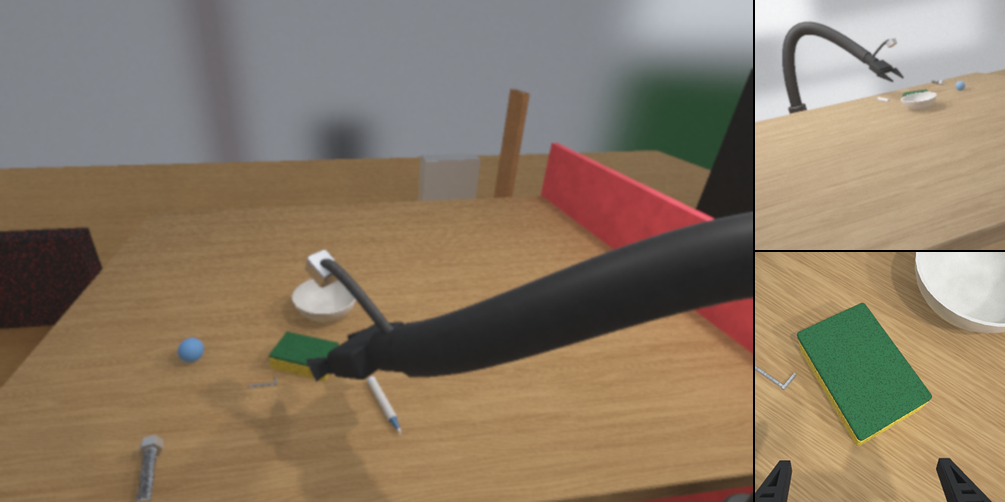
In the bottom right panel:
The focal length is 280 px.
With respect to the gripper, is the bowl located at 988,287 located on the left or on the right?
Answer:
Right, as far as I can tell.
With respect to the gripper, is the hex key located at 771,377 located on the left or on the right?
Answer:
Left, as far as I can tell.
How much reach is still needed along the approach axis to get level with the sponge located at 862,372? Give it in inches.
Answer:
That'd be 3.5 in.
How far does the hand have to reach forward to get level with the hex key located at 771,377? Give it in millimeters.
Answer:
I'd say 108 mm.
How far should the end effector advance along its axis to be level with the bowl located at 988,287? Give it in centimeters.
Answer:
19.2 cm from the fingertips.
